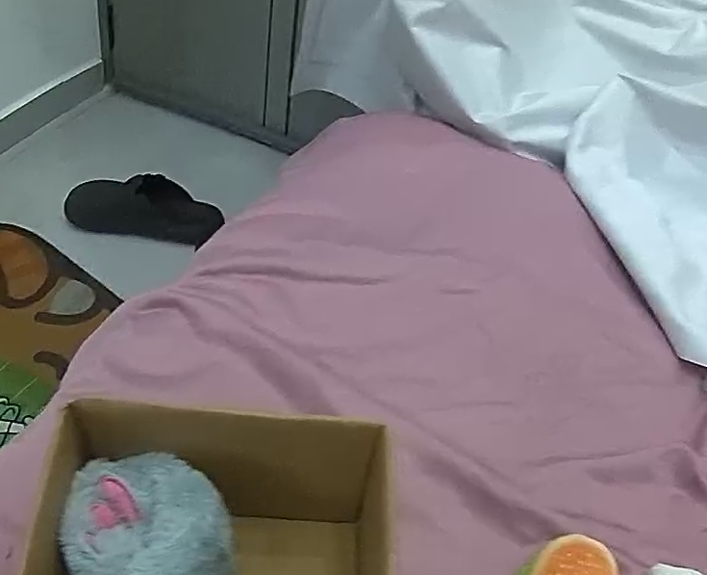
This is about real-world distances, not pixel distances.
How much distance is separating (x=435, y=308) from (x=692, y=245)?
274 millimetres

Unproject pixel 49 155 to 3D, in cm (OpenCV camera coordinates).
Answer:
(-62.2, -29.6, 139.0)

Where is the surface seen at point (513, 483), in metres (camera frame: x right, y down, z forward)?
(0.095, 0.113, 0.404)

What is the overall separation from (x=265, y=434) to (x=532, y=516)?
0.545ft

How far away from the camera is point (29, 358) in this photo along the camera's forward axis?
0.99 m

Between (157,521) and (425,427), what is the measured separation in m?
0.19

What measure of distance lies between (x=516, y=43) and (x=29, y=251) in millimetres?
883

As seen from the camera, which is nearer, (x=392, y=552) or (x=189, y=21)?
(x=392, y=552)

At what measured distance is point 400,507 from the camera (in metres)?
0.39

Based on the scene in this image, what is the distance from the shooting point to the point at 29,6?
1291 mm

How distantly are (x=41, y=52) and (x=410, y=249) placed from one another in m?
1.20

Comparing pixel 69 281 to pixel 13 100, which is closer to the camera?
pixel 69 281

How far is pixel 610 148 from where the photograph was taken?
0.65m

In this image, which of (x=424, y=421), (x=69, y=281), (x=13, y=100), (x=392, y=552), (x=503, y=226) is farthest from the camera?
(x=13, y=100)

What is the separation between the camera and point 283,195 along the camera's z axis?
0.58m

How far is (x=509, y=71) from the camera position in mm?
677

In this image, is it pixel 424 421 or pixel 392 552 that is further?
pixel 424 421

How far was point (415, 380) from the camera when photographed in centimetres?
45.6

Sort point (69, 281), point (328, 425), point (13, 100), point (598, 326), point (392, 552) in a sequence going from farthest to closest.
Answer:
point (13, 100)
point (69, 281)
point (598, 326)
point (328, 425)
point (392, 552)

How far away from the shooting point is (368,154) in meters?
0.63

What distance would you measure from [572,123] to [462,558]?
1.482 feet

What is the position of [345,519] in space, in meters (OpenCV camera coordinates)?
(-0.004, 0.122, 0.365)

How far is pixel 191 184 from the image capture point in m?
1.35
